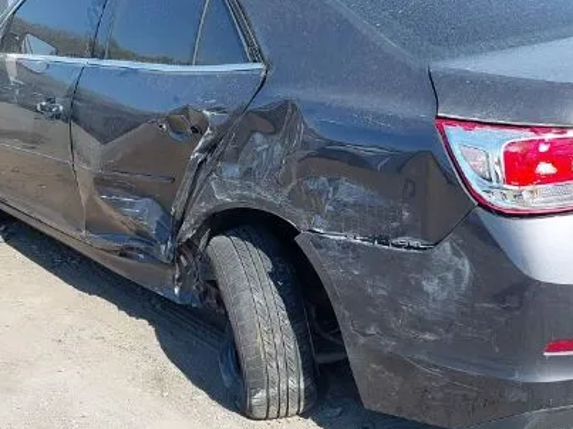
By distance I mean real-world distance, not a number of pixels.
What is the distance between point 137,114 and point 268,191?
836 mm

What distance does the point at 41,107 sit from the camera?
447 cm

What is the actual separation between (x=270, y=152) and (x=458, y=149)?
0.74 meters

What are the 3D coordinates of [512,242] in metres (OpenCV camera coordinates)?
(0.57, 0.07, 2.53)

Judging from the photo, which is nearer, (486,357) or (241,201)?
(486,357)

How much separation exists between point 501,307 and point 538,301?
103 millimetres

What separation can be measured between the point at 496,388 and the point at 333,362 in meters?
1.14

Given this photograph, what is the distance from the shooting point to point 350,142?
288 cm

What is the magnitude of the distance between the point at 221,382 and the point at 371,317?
1.09 metres

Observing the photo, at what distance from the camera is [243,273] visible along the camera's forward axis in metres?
3.33

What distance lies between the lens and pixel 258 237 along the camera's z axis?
3370mm

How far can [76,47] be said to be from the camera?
14.2 feet

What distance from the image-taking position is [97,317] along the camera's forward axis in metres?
4.48

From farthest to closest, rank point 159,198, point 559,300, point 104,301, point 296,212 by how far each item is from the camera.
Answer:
point 104,301 > point 159,198 > point 296,212 > point 559,300

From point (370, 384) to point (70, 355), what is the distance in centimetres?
159

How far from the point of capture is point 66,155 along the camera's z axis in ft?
14.2

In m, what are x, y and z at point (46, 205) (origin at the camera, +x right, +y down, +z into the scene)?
(-1.09, -0.04, 4.67)

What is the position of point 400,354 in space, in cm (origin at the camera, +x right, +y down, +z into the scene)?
(32, 40, 286)

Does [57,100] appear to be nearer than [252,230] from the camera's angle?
No

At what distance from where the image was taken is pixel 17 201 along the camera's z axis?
16.4ft

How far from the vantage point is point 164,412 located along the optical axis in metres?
3.62

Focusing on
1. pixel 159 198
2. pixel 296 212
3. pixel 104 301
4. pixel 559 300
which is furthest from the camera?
pixel 104 301

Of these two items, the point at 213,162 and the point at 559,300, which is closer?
the point at 559,300
